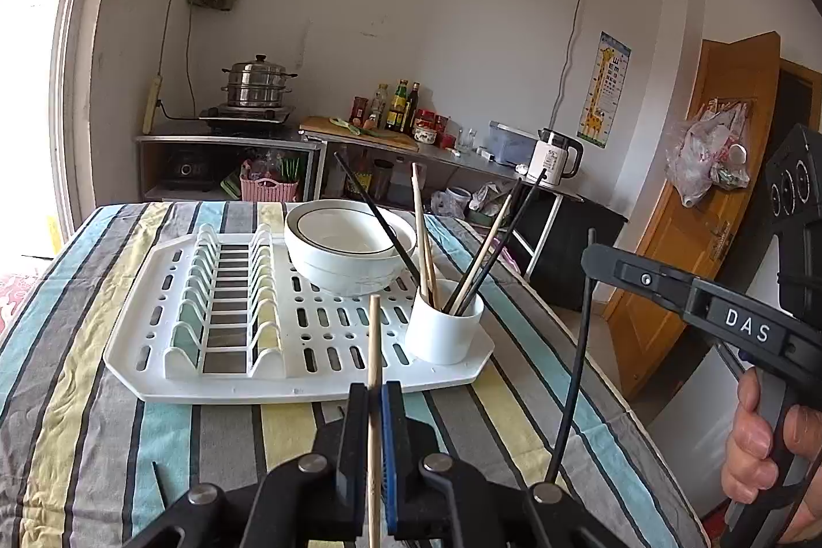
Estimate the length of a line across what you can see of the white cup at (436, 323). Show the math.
Real size ≈ 6.4 cm
Endpoints: (410, 316), (474, 333)
Size in the image = sqrt((474 - 410)^2 + (333 - 316)^2) = 66 px
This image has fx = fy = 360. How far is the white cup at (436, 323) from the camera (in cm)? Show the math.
Distance from the camera = focal length * real size / size in the image = 360 * 6.4 / 66 = 34.9 cm
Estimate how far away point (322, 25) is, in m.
1.250
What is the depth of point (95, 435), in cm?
20.6
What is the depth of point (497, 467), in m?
0.269
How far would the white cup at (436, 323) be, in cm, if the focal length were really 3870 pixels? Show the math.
Distance from the camera = focal length * real size / size in the image = 3870 * 6.4 / 66 = 375.3 cm
